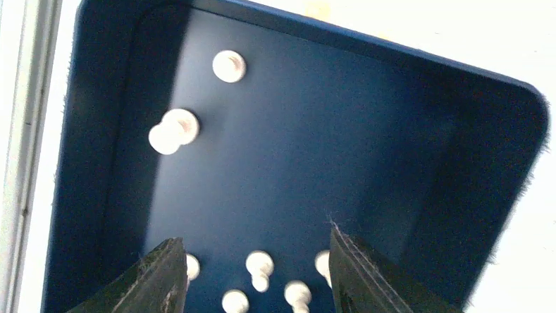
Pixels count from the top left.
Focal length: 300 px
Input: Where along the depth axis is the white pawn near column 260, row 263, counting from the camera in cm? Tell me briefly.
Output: It's roughly 18.4 cm from the lens.
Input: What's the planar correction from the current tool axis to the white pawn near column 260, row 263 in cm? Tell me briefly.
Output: You'd go 0.3 cm to the left and 7.1 cm down.
